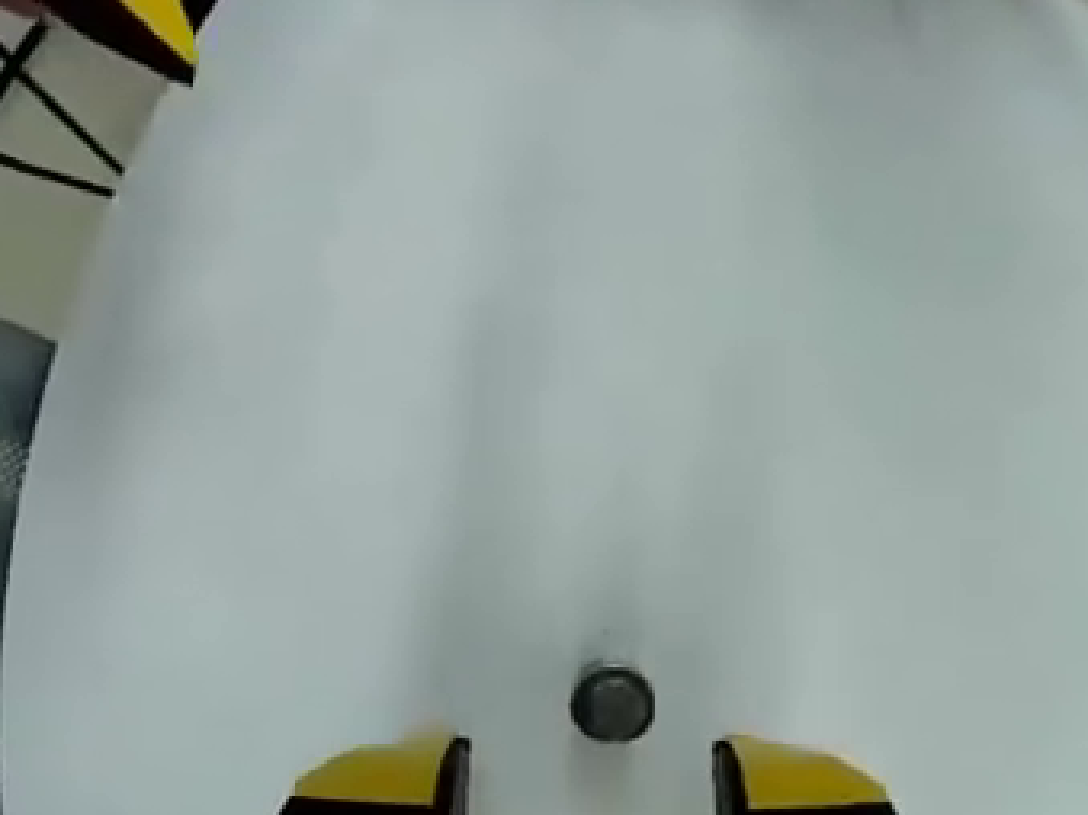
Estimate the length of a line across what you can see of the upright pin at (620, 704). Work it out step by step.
True span ≈ 1.5 cm
Edge pixels: (569, 704), (653, 704)
Apparent span = 653 − 569 = 84 px
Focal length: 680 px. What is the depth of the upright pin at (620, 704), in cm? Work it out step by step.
Depth = focal length × true span / apparent span = 680 × 1.5 / 84 = 12.1 cm
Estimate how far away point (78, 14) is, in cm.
8.4
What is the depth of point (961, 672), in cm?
16.7
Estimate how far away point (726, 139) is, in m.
0.217
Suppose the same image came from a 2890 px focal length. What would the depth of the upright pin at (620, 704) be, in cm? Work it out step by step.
Depth = focal length × true span / apparent span = 2890 × 1.5 / 84 = 51.6 cm
